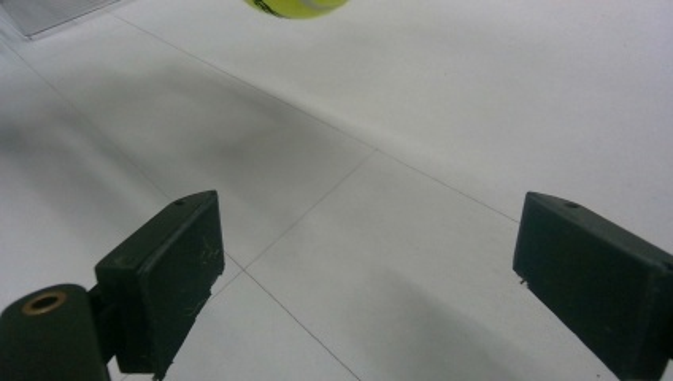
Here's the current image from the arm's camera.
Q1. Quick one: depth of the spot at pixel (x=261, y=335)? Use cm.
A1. 13.2 cm

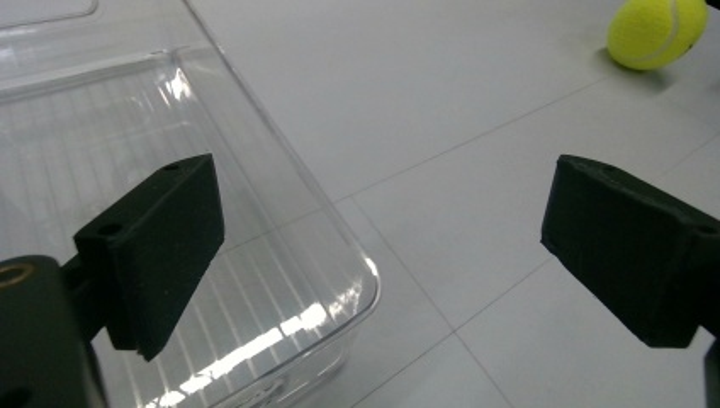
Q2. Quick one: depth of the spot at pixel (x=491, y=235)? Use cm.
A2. 20.8 cm

